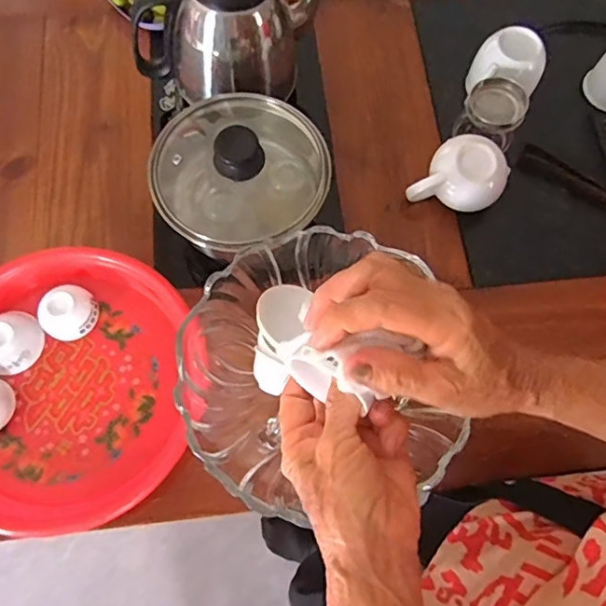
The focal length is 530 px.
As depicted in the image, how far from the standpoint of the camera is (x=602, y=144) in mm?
606

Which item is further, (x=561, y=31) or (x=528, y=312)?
(x=561, y=31)

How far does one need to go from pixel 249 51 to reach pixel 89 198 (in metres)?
0.225

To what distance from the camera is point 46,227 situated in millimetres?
562

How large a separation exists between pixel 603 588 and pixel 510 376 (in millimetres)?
117

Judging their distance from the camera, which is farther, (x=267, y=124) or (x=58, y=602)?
(x=58, y=602)

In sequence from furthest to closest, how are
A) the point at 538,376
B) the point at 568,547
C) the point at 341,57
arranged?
the point at 341,57 > the point at 568,547 > the point at 538,376

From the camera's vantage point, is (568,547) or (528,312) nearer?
(568,547)

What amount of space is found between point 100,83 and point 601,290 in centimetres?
60.0

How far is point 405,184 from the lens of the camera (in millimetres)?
581

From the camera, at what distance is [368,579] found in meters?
0.264

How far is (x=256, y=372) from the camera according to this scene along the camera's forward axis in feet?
1.490

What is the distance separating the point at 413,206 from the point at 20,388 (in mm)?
434

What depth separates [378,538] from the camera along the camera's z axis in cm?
27.1

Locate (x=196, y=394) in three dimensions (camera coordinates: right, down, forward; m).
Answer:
(-0.087, 0.075, 0.436)

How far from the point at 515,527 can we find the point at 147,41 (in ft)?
2.096

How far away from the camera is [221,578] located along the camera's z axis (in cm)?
110.1

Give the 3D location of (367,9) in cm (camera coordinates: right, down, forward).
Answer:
(7.9, -35.5, 64.8)

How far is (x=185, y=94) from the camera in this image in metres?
0.592

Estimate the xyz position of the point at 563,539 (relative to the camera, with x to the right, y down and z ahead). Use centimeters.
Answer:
(16.9, 15.4, 34.6)

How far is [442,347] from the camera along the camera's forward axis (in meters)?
0.278

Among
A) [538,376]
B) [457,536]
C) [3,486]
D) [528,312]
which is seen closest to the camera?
[538,376]

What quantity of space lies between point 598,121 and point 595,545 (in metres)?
0.504
